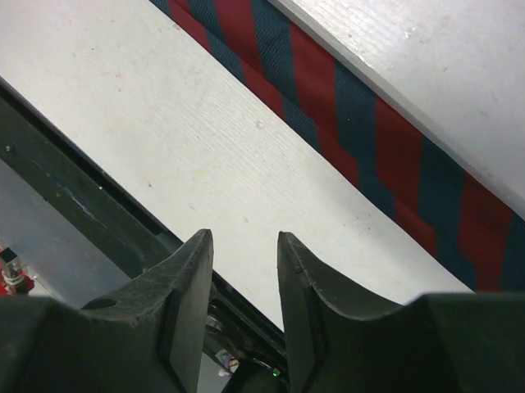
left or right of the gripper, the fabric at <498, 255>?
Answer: I'm going with right.
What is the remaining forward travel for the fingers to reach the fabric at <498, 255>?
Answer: 0.008 meters ahead.
